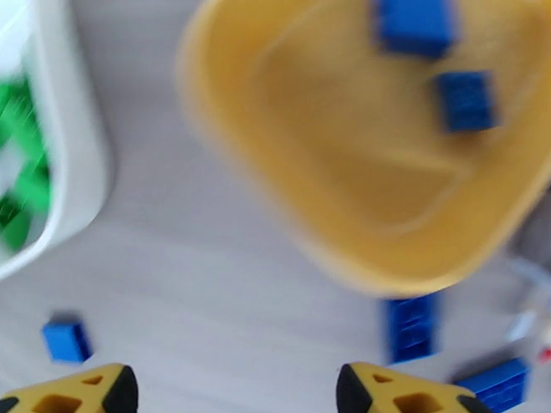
Measuring the blue lego at <466, 100>'s sideways offset from the gripper along the camera's right-to-left axis, is it positive or negative?
Answer: Negative.
Would cropping away the left half of the photo leave the blue brick at <415, 24> in it?
Answer: Yes.
